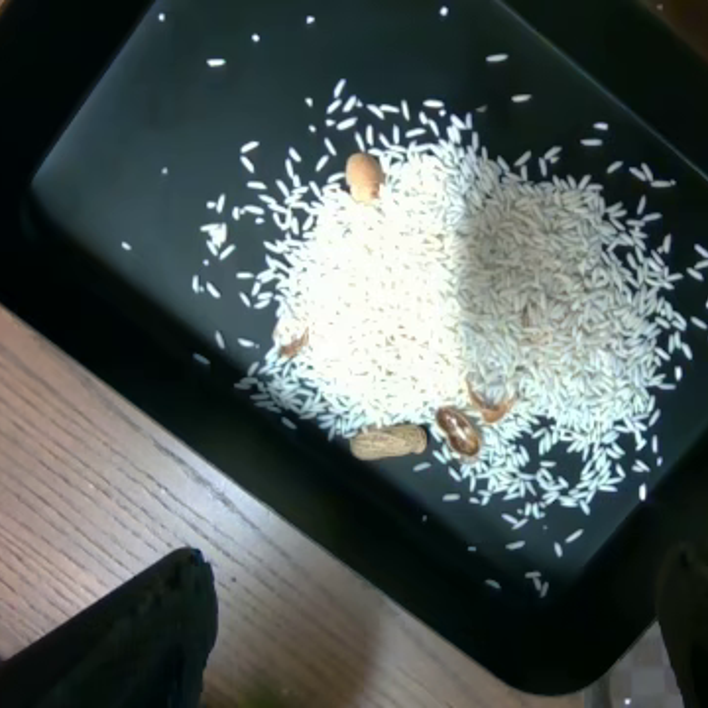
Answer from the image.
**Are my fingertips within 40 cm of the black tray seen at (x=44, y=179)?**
yes

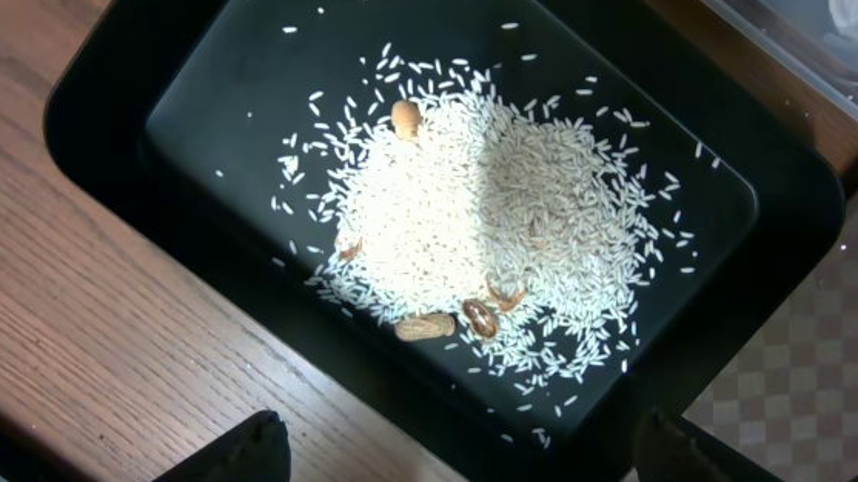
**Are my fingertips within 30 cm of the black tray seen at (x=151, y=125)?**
yes

